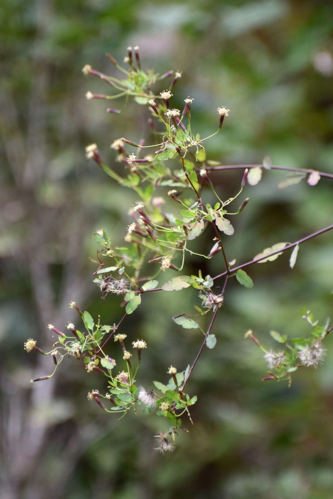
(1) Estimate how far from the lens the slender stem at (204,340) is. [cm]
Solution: 34.0
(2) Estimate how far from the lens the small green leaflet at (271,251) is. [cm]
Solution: 37.9
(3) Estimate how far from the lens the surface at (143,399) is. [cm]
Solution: 35.3
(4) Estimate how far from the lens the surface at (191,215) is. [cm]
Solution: 34.9
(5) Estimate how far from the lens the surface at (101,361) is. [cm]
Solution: 35.1
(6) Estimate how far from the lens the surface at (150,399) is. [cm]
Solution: 35.4
